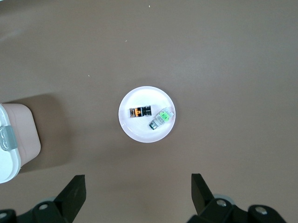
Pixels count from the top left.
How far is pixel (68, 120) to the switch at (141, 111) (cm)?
25.9

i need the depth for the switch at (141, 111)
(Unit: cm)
57.4

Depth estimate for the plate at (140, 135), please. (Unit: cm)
59.9

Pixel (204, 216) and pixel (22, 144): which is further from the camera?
pixel (22, 144)

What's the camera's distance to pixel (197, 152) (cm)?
60.2

